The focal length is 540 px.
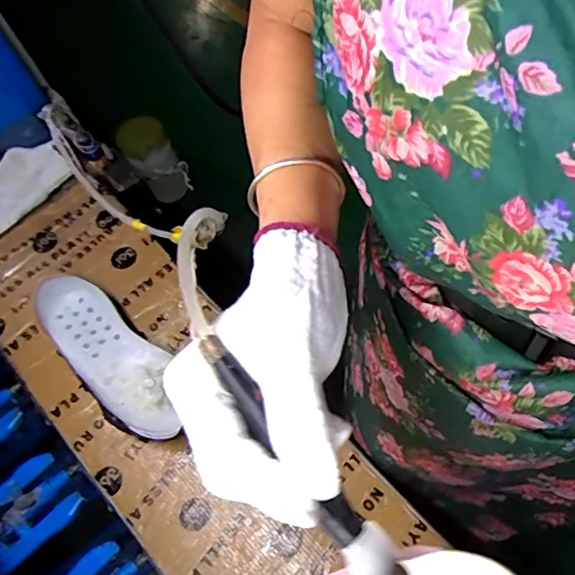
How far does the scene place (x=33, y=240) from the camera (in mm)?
758

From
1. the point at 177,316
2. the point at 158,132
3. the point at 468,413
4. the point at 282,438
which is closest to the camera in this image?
the point at 282,438

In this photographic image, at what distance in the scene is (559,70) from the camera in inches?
6.27

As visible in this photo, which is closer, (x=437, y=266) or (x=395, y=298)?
(x=437, y=266)

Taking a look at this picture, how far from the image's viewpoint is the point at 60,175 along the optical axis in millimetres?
799

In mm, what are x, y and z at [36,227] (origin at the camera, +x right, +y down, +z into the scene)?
(-325, -74, 765)

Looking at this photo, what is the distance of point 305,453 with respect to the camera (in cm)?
22.2

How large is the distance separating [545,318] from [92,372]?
532 mm

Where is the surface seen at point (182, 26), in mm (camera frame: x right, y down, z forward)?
(-278, -710, 1615)

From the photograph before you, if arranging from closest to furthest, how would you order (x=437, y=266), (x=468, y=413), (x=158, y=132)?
1. (x=437, y=266)
2. (x=468, y=413)
3. (x=158, y=132)

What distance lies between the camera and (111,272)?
719mm

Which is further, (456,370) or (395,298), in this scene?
(395,298)

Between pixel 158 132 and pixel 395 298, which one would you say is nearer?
pixel 395 298

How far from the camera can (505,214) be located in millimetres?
205

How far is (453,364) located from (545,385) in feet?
0.186

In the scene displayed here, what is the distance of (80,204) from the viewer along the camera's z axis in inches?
30.75

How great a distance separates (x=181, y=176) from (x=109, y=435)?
49.2cm

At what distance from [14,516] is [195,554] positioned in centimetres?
22.2

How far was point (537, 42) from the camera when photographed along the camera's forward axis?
0.162 meters

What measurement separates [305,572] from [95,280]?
17.06 inches

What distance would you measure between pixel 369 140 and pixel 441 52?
0.059 meters

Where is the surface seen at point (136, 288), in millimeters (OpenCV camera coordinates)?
(-186, 4, 708)

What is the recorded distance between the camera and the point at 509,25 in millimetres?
166
